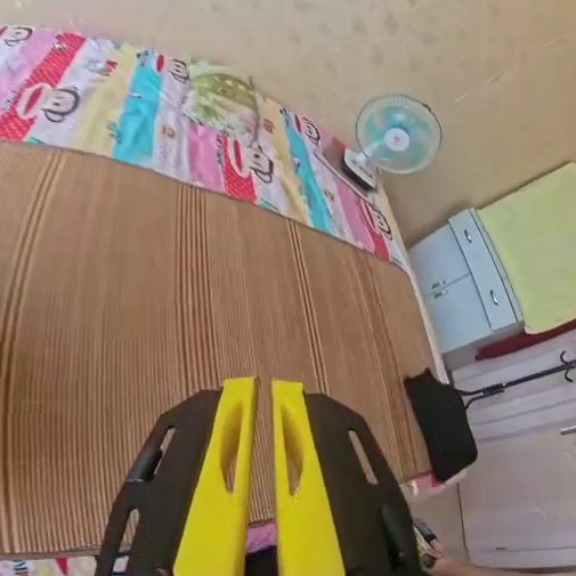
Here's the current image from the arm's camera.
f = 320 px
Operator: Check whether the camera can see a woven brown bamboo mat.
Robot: Yep
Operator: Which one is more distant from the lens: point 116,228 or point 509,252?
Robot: Point 509,252 is the farther one.
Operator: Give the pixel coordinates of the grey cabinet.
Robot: 463,282
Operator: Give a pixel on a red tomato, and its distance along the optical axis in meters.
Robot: I can't answer that: there isn't a red tomato in the photo.
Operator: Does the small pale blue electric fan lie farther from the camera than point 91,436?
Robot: Yep
